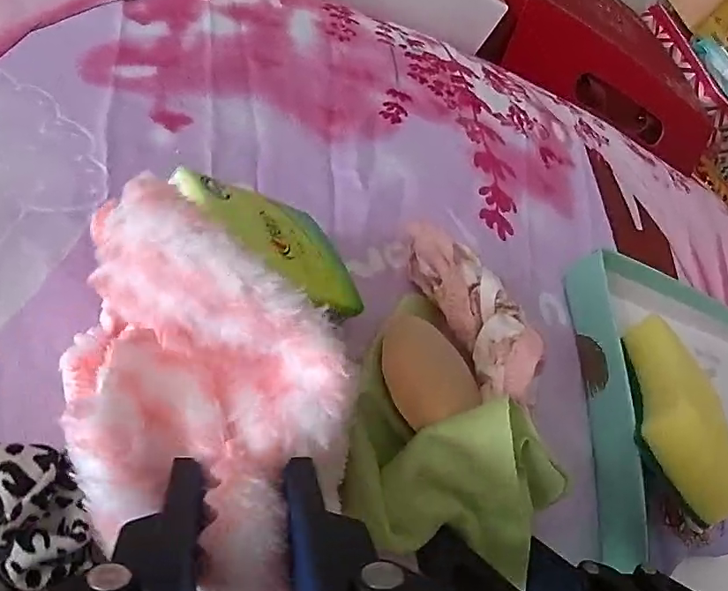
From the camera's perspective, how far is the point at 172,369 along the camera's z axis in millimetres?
120

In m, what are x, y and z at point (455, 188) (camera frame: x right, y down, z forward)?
(0.049, -0.055, 0.277)

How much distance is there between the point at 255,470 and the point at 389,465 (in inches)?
2.37

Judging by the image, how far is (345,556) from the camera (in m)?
0.084

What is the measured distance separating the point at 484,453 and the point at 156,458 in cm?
9.6

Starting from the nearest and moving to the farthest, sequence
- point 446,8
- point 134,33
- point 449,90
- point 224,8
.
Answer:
point 134,33 → point 224,8 → point 449,90 → point 446,8

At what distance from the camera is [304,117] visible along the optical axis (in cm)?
25.1

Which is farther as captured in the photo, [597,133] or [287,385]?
[597,133]

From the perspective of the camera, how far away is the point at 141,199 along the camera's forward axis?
126 mm

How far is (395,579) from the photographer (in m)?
0.077

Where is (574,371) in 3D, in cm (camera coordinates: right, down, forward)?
(10.7, 3.6, 25.7)

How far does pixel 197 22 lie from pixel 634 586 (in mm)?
319

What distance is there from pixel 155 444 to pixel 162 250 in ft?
0.153

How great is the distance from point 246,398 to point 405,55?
0.900 feet

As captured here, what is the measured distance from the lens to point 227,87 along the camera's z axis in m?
0.237

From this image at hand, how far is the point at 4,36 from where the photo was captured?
195 millimetres

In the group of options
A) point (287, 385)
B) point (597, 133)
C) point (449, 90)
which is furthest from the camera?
point (597, 133)

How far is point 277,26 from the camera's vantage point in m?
0.280

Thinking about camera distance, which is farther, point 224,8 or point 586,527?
point 224,8

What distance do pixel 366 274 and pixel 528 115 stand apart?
8.53 inches

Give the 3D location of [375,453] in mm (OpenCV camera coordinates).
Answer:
(5, 48, 163)

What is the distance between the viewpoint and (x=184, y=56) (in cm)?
23.6

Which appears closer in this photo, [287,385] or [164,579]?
[164,579]
